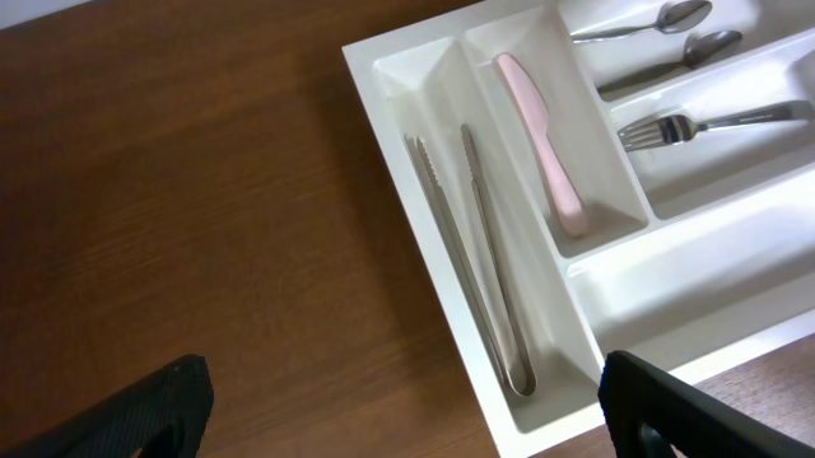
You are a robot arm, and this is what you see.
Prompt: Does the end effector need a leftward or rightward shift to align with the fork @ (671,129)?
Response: right

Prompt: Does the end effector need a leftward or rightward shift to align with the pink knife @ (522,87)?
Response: right

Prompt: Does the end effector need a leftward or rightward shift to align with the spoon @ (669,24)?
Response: right

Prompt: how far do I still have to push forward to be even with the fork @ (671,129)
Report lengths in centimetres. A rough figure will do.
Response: 29

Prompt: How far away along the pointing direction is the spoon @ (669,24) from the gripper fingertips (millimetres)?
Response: 362

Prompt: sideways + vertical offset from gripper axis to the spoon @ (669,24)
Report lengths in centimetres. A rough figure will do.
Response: 25 right, 8 up

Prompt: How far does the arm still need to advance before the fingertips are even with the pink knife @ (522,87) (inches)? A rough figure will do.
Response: 13

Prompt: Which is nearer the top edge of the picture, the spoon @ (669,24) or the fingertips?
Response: the spoon @ (669,24)

